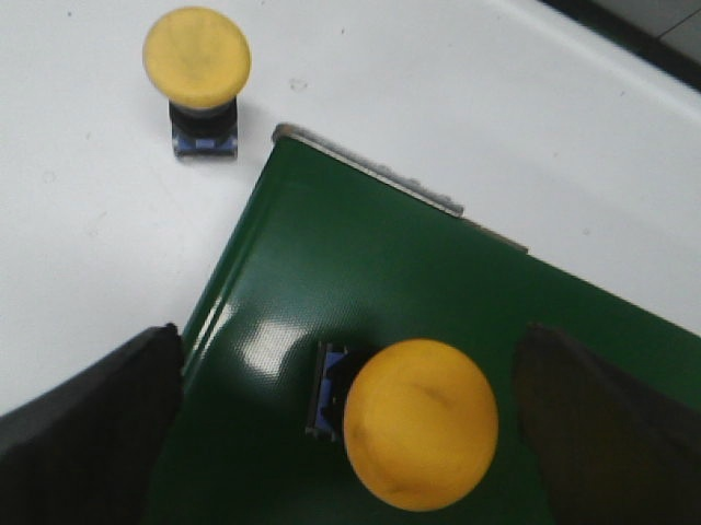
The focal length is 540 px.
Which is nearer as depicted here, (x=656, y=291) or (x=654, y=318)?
(x=654, y=318)

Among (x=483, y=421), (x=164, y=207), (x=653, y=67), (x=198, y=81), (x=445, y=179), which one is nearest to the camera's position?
(x=483, y=421)

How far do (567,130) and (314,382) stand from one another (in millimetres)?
224

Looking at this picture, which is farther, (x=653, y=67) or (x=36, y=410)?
(x=653, y=67)

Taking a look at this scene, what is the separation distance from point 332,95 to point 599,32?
0.600ft

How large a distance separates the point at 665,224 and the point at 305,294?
242 mm

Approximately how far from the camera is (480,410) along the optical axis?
5.31 inches

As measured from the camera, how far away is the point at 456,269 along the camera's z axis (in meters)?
0.216

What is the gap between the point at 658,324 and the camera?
23.2 cm

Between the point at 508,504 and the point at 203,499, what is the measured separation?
11.3 cm

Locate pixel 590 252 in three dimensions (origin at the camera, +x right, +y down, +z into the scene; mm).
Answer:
(138, 8, 311)

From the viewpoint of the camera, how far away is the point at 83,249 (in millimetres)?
252

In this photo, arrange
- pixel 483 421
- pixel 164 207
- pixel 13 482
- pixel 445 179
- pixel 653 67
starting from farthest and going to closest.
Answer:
pixel 653 67
pixel 445 179
pixel 164 207
pixel 483 421
pixel 13 482

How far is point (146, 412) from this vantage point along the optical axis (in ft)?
0.326

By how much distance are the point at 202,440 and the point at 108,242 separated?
11.6 cm

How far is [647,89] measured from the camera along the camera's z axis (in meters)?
0.341

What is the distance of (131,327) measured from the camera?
0.823 ft

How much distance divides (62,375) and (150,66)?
0.143 meters

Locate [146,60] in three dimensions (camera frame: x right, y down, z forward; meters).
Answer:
(-0.075, -0.065, 0.199)

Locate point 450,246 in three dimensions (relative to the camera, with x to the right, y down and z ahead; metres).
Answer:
(0.040, 0.003, 0.217)

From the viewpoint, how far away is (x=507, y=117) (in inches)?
12.39

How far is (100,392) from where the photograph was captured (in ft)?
0.273

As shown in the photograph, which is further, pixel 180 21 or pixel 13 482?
pixel 180 21
